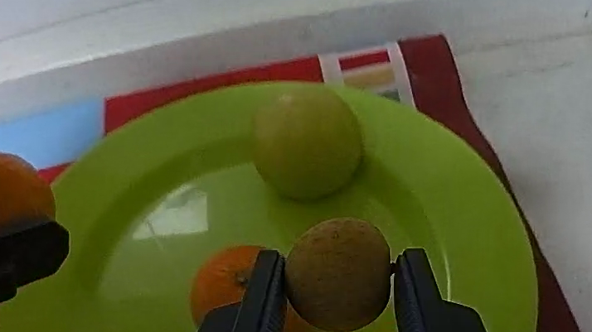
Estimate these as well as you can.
[INFO] grip width for the small yellow fruit @ x=339, y=265: 24 millimetres.
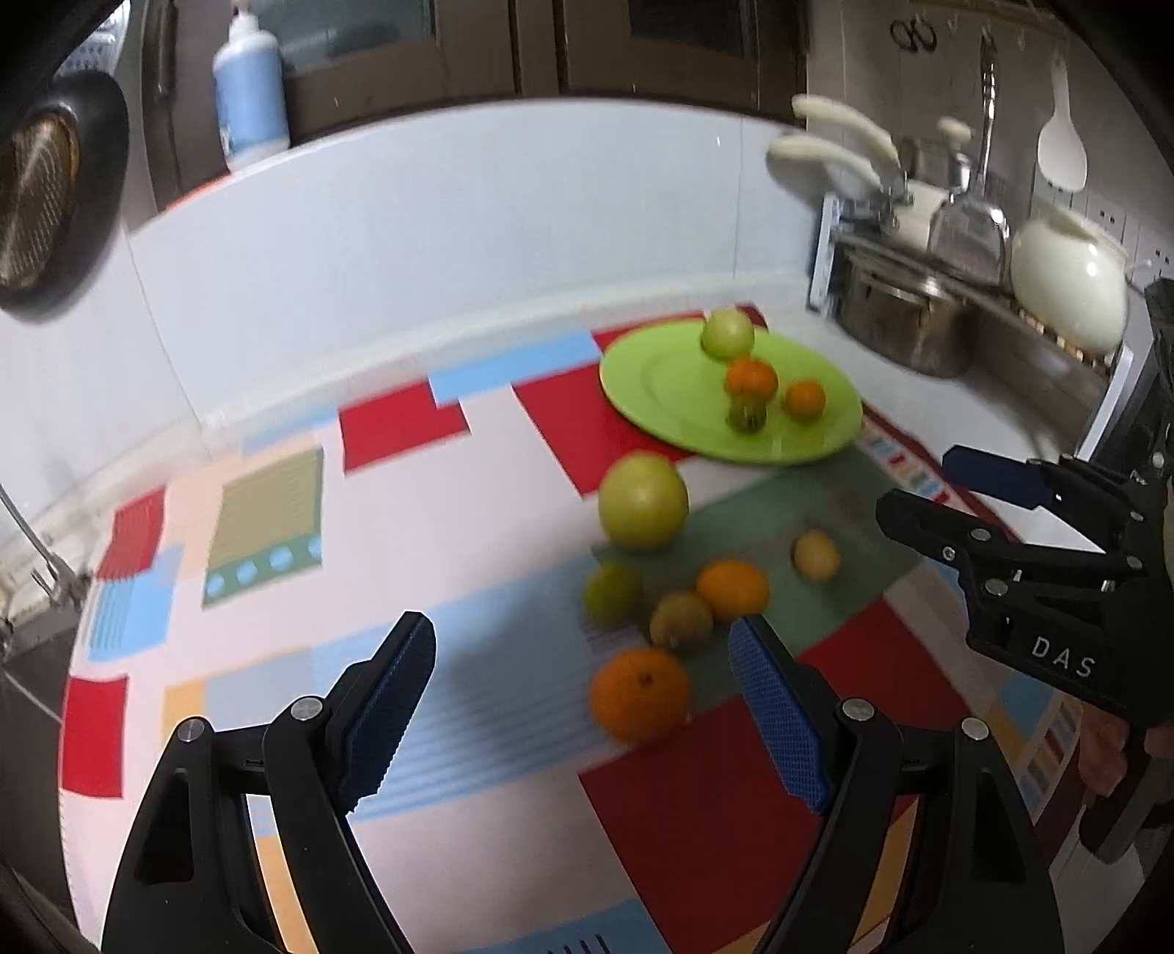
[INFO] grip width for the large yellow-green fruit @ x=642, y=492: 46 millimetres.
